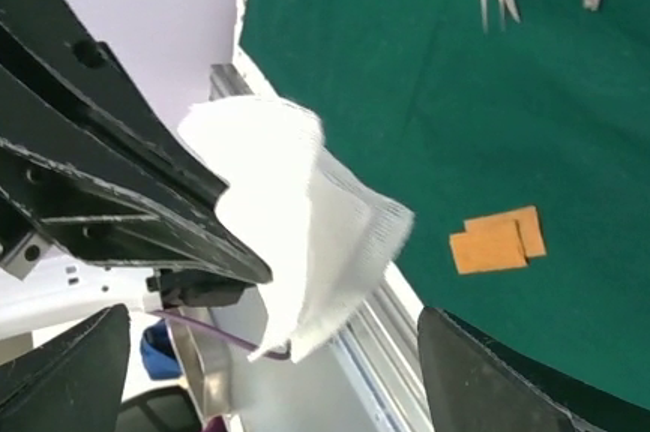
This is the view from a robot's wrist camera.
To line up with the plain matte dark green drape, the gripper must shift right.
